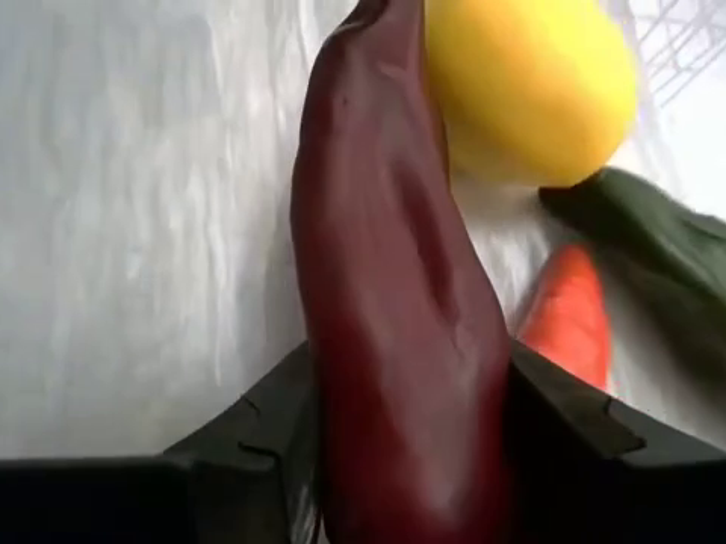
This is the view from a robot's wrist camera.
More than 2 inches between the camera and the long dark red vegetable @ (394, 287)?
Yes
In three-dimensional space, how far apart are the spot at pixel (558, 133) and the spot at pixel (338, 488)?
4.2 inches
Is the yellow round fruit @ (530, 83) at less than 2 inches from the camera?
No
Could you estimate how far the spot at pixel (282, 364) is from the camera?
3.5 inches
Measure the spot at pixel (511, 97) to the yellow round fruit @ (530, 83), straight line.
0.2 inches
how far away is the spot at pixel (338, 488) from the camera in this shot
3.2 inches
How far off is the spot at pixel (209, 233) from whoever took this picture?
5.7 inches
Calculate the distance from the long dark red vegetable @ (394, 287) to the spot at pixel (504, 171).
2.8 inches
